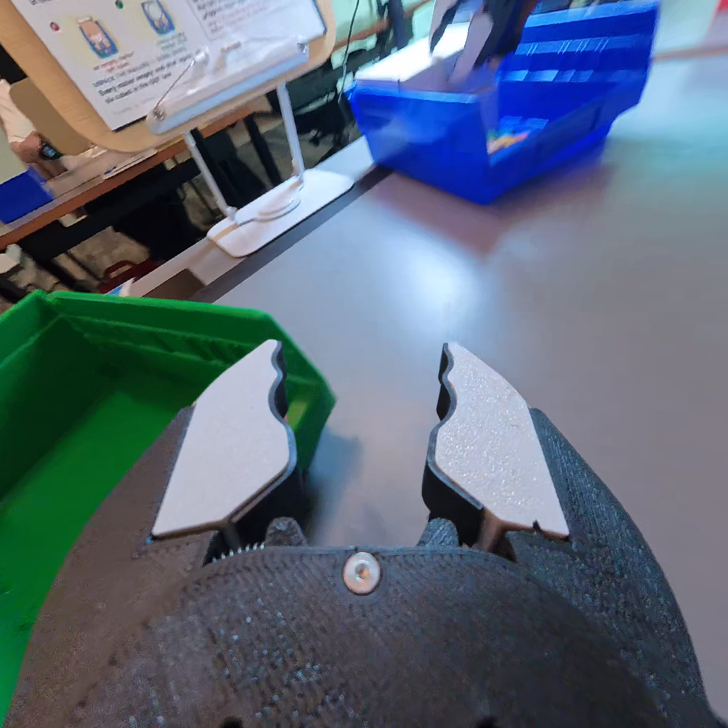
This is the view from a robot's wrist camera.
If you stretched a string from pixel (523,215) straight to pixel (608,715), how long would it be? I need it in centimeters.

My estimate is 36.5 cm.

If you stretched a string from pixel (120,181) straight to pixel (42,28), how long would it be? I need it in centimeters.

My estimate is 115.3 cm.

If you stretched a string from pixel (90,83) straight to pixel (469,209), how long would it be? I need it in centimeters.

My estimate is 40.8 cm.

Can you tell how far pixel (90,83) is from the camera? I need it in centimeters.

Its depth is about 30.3 cm.

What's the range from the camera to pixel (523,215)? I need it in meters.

Maybe 0.315 m.

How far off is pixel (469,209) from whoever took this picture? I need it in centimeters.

About 34.9 cm.

